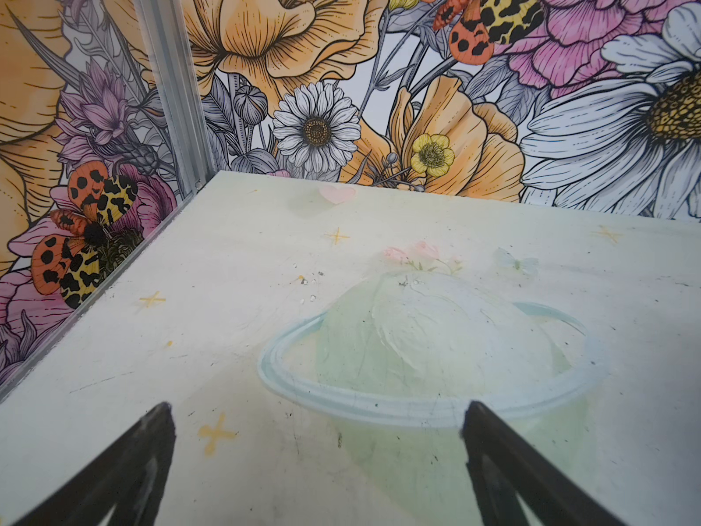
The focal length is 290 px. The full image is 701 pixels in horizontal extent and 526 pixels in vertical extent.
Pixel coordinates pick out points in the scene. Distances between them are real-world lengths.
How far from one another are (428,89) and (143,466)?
0.418 metres

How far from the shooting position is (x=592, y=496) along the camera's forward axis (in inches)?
7.31

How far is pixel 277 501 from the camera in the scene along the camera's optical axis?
16.4cm

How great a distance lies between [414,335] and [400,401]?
0.057 metres

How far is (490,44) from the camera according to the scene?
0.340 meters

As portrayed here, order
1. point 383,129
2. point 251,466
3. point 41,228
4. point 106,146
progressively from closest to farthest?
point 251,466, point 41,228, point 106,146, point 383,129

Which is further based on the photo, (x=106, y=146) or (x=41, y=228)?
(x=106, y=146)

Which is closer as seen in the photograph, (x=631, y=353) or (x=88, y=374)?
(x=88, y=374)

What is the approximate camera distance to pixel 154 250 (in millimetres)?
302

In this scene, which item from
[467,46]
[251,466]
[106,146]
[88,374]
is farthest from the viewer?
[467,46]

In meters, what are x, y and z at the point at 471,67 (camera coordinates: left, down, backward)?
(-0.140, -0.214, -0.355)

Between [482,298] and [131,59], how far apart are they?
44.7 centimetres

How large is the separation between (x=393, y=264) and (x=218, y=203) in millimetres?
242

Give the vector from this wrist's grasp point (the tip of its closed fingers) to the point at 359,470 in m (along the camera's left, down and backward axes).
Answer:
(-0.015, 0.067, -0.085)

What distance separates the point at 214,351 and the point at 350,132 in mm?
318

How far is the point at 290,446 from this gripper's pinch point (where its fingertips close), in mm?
111

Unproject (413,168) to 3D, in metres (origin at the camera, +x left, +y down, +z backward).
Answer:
(-0.089, -0.128, -0.434)

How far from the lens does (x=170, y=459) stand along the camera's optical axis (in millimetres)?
88

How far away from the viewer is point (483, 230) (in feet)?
1.207

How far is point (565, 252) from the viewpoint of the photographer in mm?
353

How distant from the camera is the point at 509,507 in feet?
0.283

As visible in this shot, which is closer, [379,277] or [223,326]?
[223,326]

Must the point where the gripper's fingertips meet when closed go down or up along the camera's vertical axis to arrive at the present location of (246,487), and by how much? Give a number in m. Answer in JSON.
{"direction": "down", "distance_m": 0.072}

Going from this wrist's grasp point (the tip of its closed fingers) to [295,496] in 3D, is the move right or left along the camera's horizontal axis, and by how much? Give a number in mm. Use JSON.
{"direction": "left", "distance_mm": 22}

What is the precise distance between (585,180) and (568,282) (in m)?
0.185

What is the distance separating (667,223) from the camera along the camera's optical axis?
413mm

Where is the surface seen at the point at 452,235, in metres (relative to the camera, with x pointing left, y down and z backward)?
(-0.118, -0.031, -0.360)
